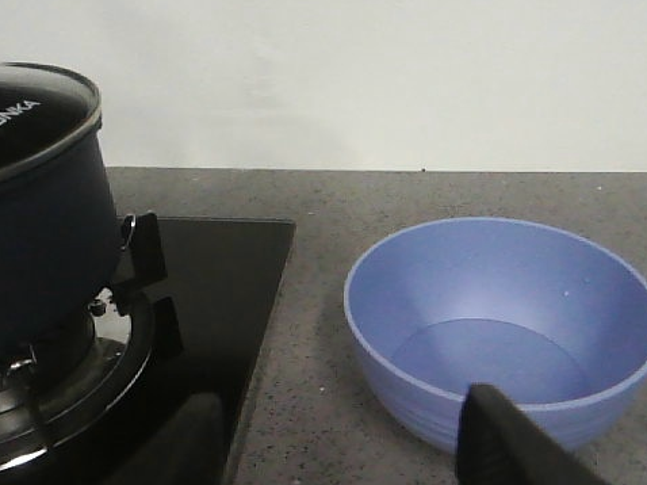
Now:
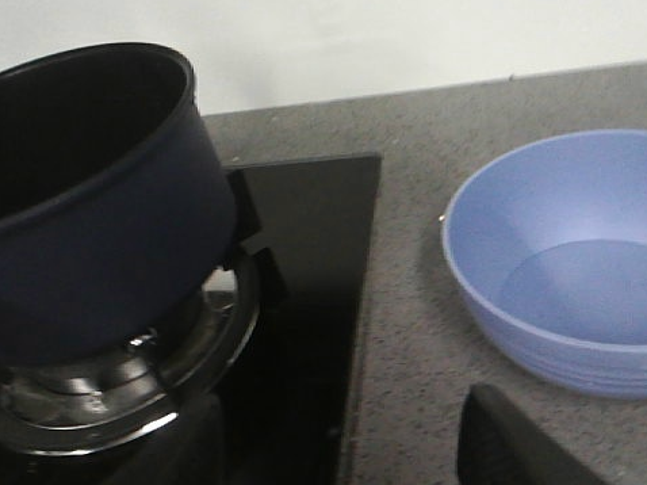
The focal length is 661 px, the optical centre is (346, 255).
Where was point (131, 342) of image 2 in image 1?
[8, 366]
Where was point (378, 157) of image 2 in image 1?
[292, 224]
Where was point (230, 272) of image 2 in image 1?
[126, 318]
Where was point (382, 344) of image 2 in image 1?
[272, 400]
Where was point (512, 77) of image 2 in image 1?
[423, 171]
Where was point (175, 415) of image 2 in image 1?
[46, 449]
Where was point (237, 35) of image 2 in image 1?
[169, 94]
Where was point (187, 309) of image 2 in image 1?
[74, 346]
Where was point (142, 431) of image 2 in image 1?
[5, 465]
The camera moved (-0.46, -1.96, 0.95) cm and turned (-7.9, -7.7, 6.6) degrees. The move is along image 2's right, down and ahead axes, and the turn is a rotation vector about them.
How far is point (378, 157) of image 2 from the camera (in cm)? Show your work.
In image 1: (292, 224)
Lens distortion: small
Corrected for the turn = (292, 224) rotated by (7.9, 7.7, -6.6) degrees = (372, 133)
Shift in y = 133 - 157 = -24 px
Pixels from centre = 133 - 255 = -122 px
Depth = (focal length * move down - pixels from centre * move ahead) / shift = (661 * (-1.96) - (-122) * 0.95) / (-24) = (-1295.56 - (-115.9)) / (-24) = -1179.66 / (-24) = 49.2 cm
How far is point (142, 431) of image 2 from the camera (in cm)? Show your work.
In image 1: (5, 465)
Lens distortion: small
Corrected for the turn = (5, 465) rotated by (7.9, 7.7, -6.6) degrees = (139, 389)
Shift in y = 389 - 431 = -42 px
Pixels from centre = 389 - 255 = 134 px
Depth = (focal length * move down - pixels from centre * move ahead) / shift = (661 * (-1.96) - 134 * 0.95) / (-42) = (-1295.56 - 127.3) / (-42) = -1422.86 / (-42) = 33.9 cm
